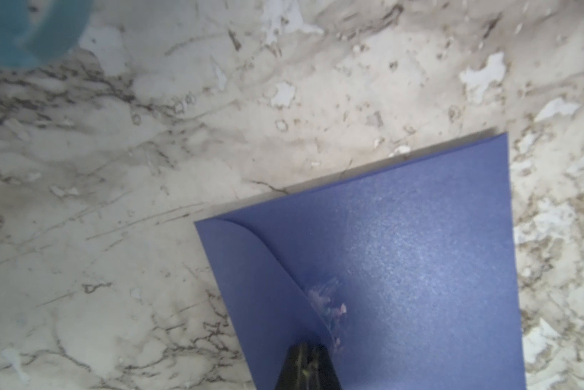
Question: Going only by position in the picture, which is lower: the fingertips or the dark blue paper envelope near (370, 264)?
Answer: the fingertips

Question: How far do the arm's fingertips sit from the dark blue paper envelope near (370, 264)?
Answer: approx. 4.2 cm

